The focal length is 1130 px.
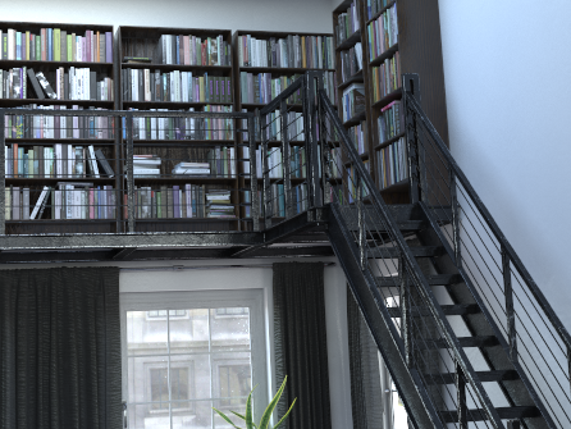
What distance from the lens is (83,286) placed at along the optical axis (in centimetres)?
819

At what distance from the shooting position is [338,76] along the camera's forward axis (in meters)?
8.20

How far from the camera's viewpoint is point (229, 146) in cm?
863

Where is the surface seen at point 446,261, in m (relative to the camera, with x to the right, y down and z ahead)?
(0.91, 0.27, 6.47)

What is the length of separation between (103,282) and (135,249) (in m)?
0.66

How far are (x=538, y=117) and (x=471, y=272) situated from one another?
119cm

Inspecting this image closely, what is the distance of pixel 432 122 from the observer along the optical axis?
7.05 metres

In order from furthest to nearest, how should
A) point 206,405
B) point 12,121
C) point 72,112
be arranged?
point 206,405, point 12,121, point 72,112

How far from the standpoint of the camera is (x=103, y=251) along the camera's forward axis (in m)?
8.31

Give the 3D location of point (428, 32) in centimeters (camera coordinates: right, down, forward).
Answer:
(90, -115, 713)

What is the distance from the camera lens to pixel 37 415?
7.96 metres

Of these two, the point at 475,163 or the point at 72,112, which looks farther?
the point at 72,112

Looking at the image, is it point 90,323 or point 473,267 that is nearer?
point 473,267

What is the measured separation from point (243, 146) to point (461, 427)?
3.32 metres

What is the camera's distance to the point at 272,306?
342 inches

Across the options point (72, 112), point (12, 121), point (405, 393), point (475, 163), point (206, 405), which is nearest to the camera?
point (405, 393)

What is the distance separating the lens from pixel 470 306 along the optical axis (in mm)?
6112

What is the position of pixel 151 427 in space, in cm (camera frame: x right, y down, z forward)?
(-98, 155, 843)

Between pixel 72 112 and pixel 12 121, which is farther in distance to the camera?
pixel 12 121

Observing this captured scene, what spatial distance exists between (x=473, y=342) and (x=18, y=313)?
11.6ft

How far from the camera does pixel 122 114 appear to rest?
24.9 feet

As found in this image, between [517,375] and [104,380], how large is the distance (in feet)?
11.5

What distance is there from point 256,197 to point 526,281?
104 inches
